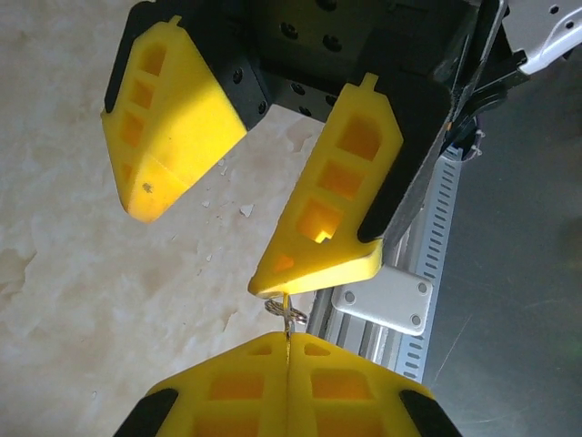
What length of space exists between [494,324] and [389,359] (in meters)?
0.16

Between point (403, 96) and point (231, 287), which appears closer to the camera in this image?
point (403, 96)

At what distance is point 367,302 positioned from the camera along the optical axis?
0.38m

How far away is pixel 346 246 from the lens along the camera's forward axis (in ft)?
0.29

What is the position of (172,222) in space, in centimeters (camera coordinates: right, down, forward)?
(-11.1, 0.1, 35.2)

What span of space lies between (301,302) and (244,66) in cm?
28.7

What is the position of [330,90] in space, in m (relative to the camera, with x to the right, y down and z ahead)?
(0.017, -0.049, 0.133)

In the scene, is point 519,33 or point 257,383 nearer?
point 257,383

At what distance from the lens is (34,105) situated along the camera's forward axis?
329 millimetres

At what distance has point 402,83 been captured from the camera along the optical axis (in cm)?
8.3

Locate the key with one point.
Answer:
[286, 313]

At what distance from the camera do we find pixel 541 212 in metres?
0.52

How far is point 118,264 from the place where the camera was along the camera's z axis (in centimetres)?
33.1

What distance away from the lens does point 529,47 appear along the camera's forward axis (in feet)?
1.02

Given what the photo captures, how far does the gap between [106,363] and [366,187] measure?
31.9cm

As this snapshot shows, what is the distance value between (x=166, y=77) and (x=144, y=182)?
3.4cm

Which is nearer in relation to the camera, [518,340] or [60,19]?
[60,19]

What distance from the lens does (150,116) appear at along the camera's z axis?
0.11m
